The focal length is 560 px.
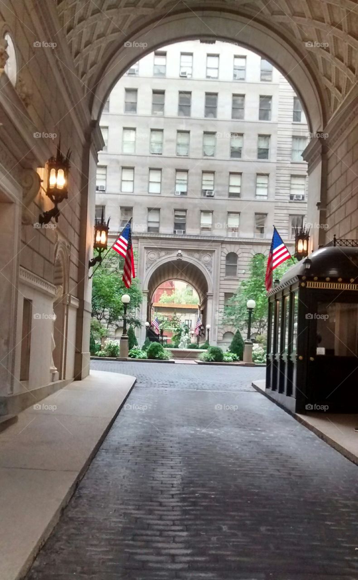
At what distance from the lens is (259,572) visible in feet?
13.5

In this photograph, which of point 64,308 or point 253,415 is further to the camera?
point 64,308

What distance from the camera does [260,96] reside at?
48.1 meters

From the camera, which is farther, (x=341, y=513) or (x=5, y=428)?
(x=5, y=428)

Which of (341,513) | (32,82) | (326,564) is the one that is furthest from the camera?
(32,82)

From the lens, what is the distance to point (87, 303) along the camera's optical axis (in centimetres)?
1780

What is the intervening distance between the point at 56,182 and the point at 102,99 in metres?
8.22

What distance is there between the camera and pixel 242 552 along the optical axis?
4441 millimetres

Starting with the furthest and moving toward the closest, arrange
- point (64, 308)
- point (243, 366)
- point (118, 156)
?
1. point (118, 156)
2. point (243, 366)
3. point (64, 308)

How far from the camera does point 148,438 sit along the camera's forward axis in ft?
29.2

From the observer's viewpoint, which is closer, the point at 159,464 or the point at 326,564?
the point at 326,564

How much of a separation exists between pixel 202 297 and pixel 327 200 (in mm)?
42098

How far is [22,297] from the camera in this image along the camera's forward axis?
996 cm

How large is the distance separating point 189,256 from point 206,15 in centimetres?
3069

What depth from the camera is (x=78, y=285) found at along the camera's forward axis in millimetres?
16766

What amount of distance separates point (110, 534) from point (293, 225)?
44.8 metres

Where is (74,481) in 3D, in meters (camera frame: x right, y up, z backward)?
(-1.09, -1.99, -5.79)

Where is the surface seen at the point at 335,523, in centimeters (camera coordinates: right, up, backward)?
(145, -216, -517)

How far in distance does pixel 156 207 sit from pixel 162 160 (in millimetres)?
4118

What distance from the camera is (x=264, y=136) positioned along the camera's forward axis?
47938mm

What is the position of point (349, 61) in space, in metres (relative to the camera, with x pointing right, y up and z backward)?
(4.41, 5.92, -14.45)

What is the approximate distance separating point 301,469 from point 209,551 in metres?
3.06

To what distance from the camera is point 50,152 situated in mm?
10312
